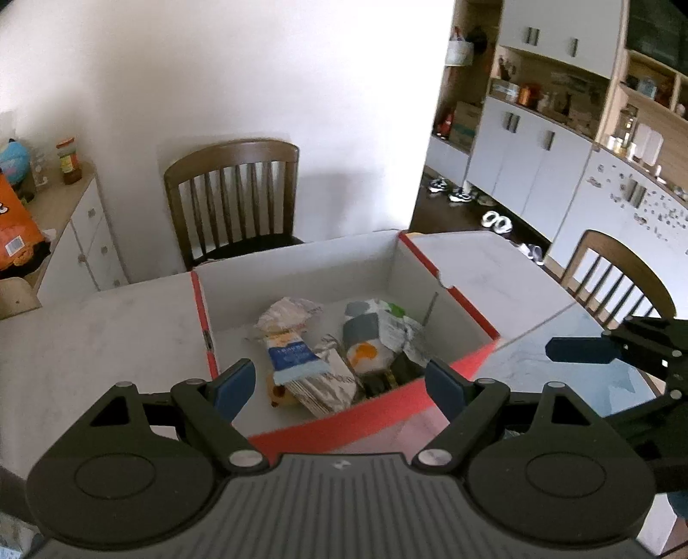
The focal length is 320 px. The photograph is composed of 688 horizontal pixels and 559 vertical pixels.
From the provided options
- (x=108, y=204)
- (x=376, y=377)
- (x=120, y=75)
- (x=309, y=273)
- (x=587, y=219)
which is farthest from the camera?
(x=587, y=219)

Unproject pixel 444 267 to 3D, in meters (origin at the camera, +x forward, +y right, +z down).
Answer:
(0.571, 0.188, -0.036)

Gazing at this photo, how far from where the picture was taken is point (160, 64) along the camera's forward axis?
0.66 meters

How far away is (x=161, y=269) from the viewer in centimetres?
111.7

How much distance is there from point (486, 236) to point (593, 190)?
1.61 meters

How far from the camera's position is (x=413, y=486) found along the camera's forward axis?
1.99 inches

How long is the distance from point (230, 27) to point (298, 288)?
2.799ft

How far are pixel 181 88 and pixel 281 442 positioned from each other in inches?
38.87

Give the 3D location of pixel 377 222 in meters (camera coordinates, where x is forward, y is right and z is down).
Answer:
(1.454, 0.165, -0.298)

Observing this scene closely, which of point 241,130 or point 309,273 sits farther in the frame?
point 241,130

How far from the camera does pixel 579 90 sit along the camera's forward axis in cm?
157.0

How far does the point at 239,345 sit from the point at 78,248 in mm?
588

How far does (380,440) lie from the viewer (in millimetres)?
323

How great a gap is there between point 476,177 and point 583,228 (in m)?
1.06

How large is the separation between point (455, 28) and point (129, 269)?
10.322 feet

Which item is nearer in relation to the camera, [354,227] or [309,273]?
[309,273]

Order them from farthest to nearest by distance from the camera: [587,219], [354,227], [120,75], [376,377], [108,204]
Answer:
[587,219]
[354,227]
[108,204]
[120,75]
[376,377]

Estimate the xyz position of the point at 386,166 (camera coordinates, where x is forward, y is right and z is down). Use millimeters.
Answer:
(1267, 187, -502)

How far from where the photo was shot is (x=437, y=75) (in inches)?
41.39

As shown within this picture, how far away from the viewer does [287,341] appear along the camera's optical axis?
331 millimetres

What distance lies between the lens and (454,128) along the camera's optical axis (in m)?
2.52

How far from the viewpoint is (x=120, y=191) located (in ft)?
2.81

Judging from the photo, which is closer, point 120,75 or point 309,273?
point 309,273
